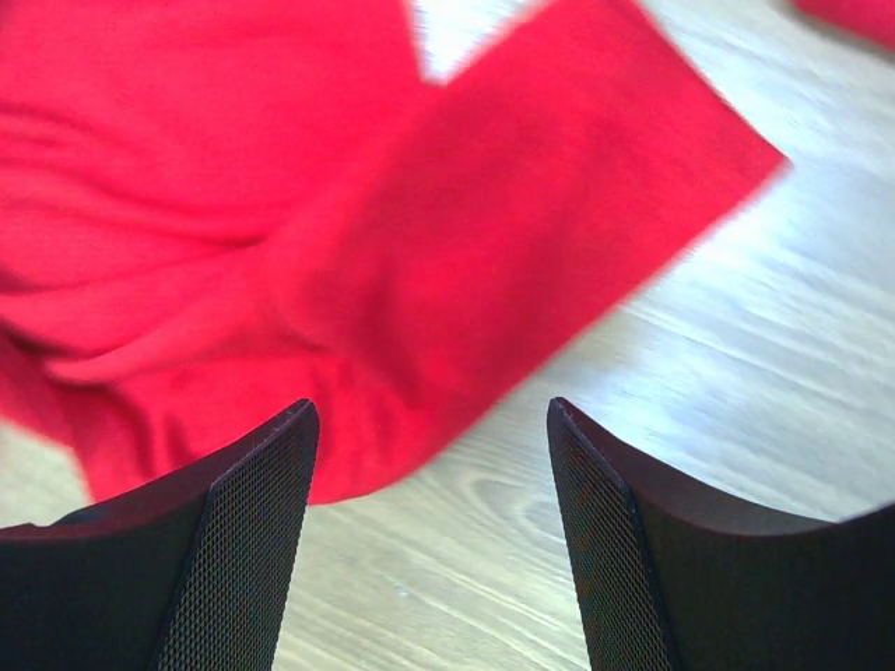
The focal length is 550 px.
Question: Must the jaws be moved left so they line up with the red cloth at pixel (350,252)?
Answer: yes

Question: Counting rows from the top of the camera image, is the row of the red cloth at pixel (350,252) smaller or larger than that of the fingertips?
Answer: smaller

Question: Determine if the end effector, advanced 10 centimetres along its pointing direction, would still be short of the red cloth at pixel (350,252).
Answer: no

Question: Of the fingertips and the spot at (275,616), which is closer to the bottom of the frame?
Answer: the spot at (275,616)

